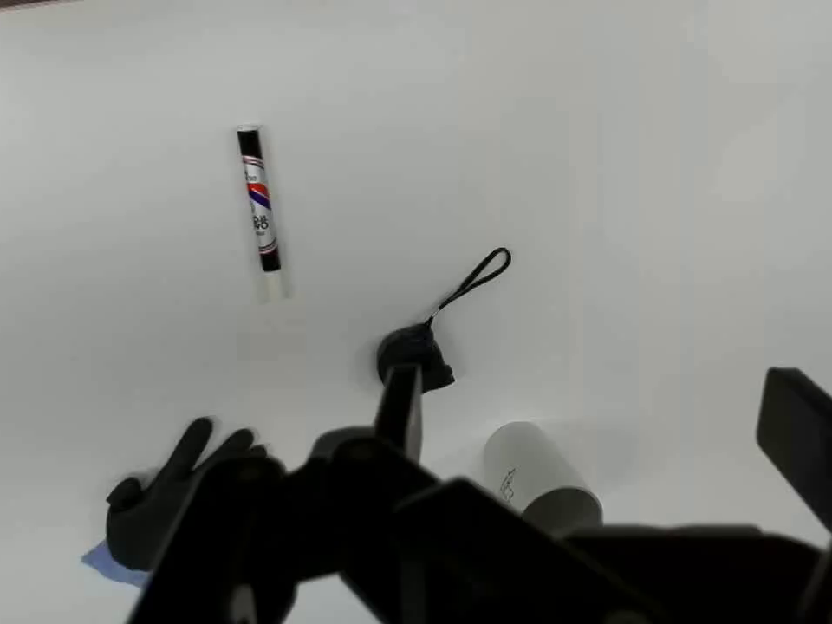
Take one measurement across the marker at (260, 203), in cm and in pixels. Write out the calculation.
True size ~ 14.5 cm
Edge pixels: (247, 125), (276, 298)
Size in the image = sqrt((276 - 247)**2 + (298 - 125)**2) = 175 px
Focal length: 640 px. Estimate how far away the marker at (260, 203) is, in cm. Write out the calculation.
Depth = focal length * true size / size in the image = 640 * 14.5 / 175 = 53.0 cm
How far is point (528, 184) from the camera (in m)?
0.578
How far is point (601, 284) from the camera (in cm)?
63.3
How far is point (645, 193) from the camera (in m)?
0.611
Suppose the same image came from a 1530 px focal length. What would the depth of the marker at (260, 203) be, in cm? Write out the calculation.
Depth = focal length * true size / size in the image = 1530 * 14.5 / 175 = 126.8 cm
